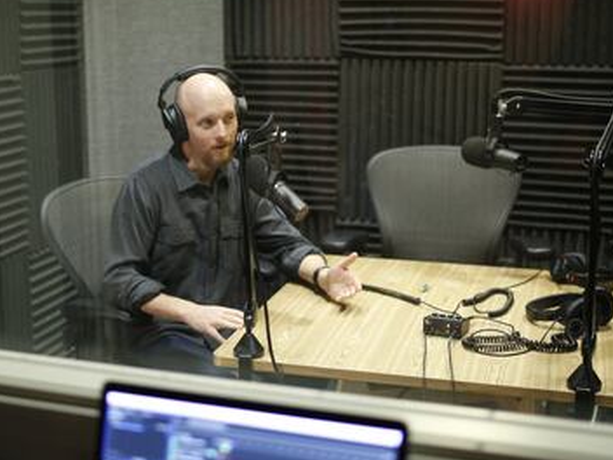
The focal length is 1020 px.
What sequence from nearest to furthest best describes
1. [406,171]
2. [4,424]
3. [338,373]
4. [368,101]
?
1. [4,424]
2. [338,373]
3. [406,171]
4. [368,101]

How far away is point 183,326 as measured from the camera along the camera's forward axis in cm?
299

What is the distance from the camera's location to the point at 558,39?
4403 millimetres

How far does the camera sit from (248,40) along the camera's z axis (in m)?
4.75

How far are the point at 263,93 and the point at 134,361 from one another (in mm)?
2083

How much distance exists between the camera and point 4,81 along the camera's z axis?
3499 millimetres

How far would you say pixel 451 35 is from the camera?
14.8ft

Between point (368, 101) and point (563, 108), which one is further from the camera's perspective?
point (368, 101)

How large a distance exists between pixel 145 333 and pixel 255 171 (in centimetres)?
63

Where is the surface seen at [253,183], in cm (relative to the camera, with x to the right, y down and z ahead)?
(-14, -13, 276)

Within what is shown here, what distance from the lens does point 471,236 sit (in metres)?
3.93

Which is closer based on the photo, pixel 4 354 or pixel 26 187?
pixel 4 354

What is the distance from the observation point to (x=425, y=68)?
4.58 metres

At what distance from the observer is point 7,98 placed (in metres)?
3.49

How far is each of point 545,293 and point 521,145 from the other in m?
1.56

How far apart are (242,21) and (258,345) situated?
2503 mm

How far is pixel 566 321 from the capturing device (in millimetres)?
2738

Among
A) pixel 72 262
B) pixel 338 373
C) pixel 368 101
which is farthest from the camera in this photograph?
pixel 368 101

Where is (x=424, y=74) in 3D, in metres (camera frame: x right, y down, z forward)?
(0.53, -0.70, 4.58)

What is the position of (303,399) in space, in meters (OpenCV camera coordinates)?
(0.00, 0.22, 1.33)

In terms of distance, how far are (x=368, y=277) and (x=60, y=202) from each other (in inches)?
39.8

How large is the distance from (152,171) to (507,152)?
1089 millimetres
